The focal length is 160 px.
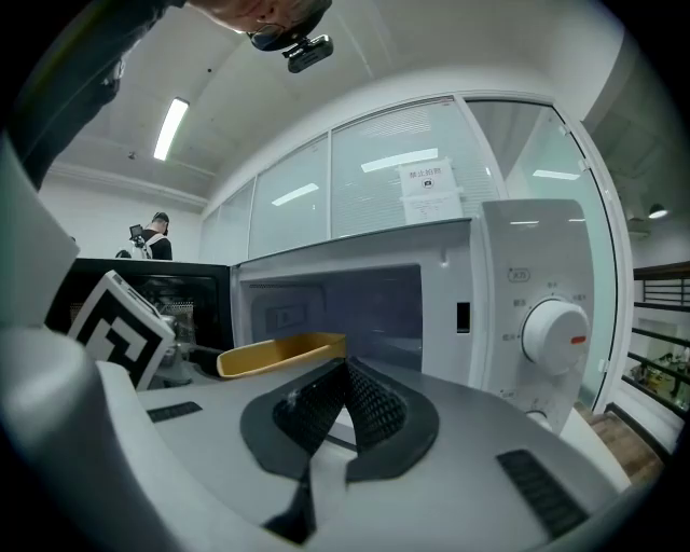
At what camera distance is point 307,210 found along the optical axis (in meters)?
1.24

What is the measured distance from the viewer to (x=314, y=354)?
0.596 ft

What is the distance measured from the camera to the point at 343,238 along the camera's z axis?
0.487ft

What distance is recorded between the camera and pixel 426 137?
2.696 ft

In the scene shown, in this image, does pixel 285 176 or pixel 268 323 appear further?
pixel 285 176

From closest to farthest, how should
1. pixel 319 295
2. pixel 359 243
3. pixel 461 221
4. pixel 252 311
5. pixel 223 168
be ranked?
pixel 461 221, pixel 359 243, pixel 252 311, pixel 319 295, pixel 223 168

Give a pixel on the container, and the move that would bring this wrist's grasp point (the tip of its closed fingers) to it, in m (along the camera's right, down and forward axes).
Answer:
(280, 354), offset (-0.097, 0.071, 0.132)

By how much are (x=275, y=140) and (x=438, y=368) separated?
2473 mm

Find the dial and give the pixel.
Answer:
(553, 335)

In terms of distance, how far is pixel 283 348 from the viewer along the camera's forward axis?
0.24 m

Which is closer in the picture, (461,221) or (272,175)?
(461,221)

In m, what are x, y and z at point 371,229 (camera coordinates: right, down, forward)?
(0.160, -0.302, 0.995)

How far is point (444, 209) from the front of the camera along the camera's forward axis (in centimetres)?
78.6

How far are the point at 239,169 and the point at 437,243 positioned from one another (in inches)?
113.24

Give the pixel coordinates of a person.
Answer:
(154,234)

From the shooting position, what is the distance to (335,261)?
155 millimetres

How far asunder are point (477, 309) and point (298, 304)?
1.297ft

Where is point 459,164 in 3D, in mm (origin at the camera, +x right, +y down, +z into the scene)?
(672, -667, 734)

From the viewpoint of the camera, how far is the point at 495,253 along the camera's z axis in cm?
7.0

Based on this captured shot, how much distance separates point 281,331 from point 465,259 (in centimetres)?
38.0
